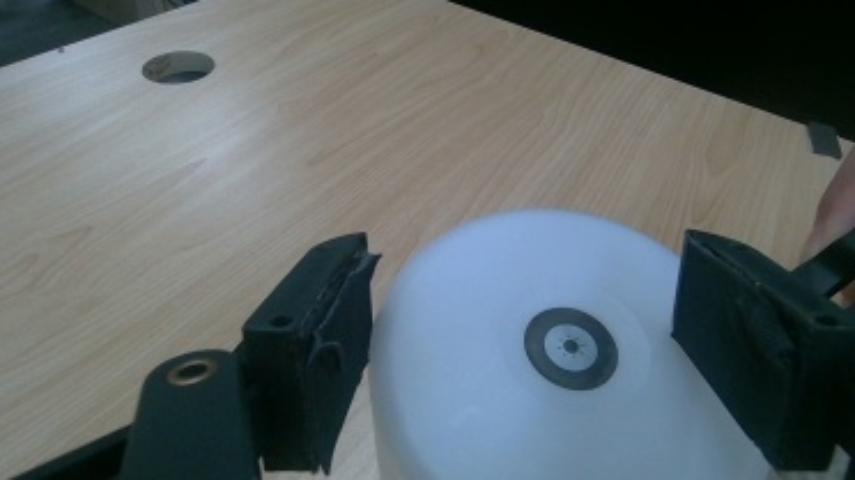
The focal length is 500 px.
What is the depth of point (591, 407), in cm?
9.1
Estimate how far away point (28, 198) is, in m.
0.27
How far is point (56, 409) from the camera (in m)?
0.19
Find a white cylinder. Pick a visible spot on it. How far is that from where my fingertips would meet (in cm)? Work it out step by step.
Where the fingertips would meet: at (516, 267), depth ~ 11.2 cm
White cylinder: at (550, 414), depth ~ 8.3 cm
Ahead = object depth - fingertip depth = 8.3 - 11.2 = -2.9 cm
Right of the fingertips ~ 0.3 cm
Down from the fingertips ~ 2.3 cm
Total distance = sqrt(ahead**2 + right**2 + down**2) = sqrt((-2.9)**2 + 0.3**2 + 2.3**2) = 3.7 cm
